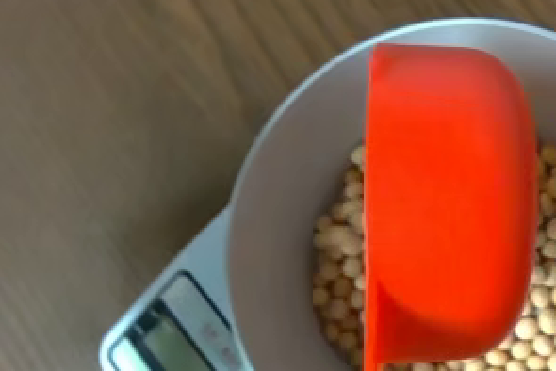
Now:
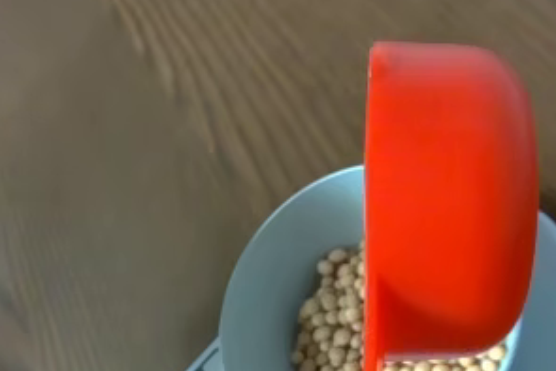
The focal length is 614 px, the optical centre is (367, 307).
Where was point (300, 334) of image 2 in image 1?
[322, 264]
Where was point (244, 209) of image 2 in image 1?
[181, 64]
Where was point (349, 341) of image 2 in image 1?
hidden
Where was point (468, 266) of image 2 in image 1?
moved
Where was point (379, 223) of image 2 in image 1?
moved
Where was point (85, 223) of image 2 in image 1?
out of view
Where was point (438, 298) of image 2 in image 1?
moved
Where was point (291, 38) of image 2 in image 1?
out of view
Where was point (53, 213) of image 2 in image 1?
out of view
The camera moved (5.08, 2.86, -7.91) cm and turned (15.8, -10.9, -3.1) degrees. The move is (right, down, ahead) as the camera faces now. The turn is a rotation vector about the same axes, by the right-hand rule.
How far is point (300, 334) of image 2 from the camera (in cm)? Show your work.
Match in image 1: (322, 264)
Lens distortion: small
Corrected for the turn = (322, 264) rotated by (-15.8, 10.9, 3.1) degrees = (438, 437)
Shift in x = 438 − 300 = 138 px
Pixels from centre = 438 − 367 = 71 px
Depth = (focal length × move right − pixels from centre × move ahead) / shift = (614 × 5.08 − 71 × (-7.91)) / 138 = (3119.12 − (-561.61)) / 138 = 3680.73 / 138 = 26.7 cm
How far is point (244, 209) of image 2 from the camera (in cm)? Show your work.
Match in image 1: (181, 64)
Lens distortion: small
Corrected for the turn = (181, 64) rotated by (-15.8, 10.9, 3.1) degrees = (319, 244)
Shift in x = 319 − 244 = 75 px
Pixels from centre = 319 − 367 = -48 px
Depth = (focal length × move right − pixels from centre × move ahead) / shift = (614 × 5.08 − (-48) × (-7.91)) / 75 = (3119.12 − 379.68) / 75 = 2739.44 / 75 = 36.5 cm
